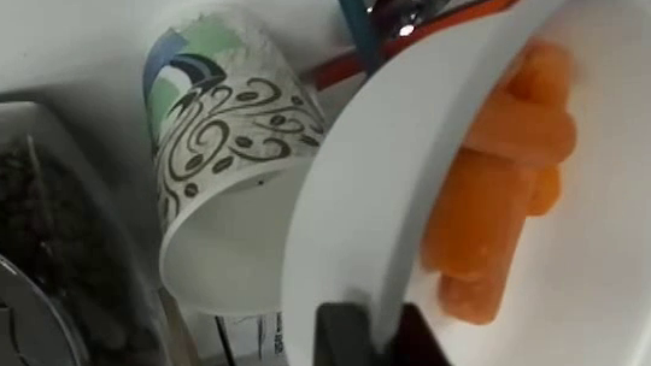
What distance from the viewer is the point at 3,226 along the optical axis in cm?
29.8

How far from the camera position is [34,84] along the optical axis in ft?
1.254

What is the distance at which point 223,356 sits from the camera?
22.60 inches

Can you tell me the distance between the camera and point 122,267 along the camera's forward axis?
356 millimetres

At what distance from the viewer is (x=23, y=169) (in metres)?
0.312

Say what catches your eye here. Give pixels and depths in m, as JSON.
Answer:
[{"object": "carrots", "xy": [486, 202], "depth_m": 0.213}]

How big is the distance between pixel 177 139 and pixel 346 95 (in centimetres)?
13.3

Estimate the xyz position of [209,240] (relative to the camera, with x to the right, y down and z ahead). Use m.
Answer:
(-0.049, 0.024, 0.365)

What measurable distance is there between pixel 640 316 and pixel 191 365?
0.286 metres

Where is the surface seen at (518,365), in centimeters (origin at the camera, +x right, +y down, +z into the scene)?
(5.5, 5.3, 26.0)

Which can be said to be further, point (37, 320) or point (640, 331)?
point (37, 320)

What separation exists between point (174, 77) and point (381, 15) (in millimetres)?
105

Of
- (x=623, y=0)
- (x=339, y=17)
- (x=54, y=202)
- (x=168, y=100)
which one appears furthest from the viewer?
(x=339, y=17)

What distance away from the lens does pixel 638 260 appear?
0.255 m

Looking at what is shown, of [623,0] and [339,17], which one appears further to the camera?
[339,17]

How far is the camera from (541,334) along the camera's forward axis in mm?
261

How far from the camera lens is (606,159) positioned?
0.813 feet
